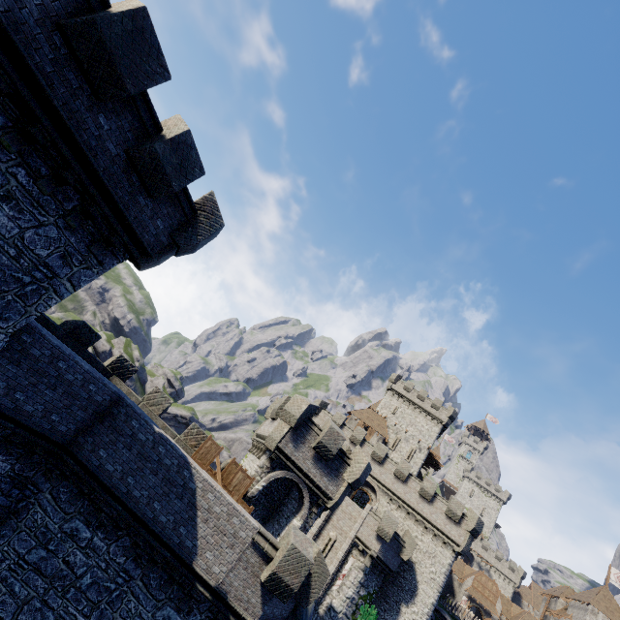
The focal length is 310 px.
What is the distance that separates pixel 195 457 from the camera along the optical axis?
16.5 metres

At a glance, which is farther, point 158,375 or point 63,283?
point 158,375

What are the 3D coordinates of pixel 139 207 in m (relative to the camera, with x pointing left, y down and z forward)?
(5.02, -3.02, 9.15)

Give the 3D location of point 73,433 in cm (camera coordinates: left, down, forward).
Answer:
(943, 492, 1234)

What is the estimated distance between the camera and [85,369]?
1202 cm

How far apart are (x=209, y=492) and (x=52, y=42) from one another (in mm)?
15138

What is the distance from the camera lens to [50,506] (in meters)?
12.0

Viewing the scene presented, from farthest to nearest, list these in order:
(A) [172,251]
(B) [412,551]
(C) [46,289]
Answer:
(B) [412,551], (A) [172,251], (C) [46,289]

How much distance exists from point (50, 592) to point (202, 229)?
14.3 metres

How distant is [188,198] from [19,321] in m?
5.89

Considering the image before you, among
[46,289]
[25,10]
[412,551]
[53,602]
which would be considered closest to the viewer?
[25,10]

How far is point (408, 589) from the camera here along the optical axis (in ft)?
96.1

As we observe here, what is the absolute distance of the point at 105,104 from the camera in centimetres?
738

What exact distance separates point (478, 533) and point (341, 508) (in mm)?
14247

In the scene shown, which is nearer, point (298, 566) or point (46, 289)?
point (46, 289)

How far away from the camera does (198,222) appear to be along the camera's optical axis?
1077 centimetres

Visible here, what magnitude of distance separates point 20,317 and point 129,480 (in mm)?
7936

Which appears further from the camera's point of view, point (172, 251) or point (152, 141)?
point (172, 251)

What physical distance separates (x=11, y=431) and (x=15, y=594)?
5.71m

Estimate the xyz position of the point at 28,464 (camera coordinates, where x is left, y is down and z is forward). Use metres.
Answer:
(10.85, 5.96, 11.95)

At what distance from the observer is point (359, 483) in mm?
19766

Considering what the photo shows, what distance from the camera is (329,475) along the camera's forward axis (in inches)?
760

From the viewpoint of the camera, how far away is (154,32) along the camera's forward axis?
23.2 feet
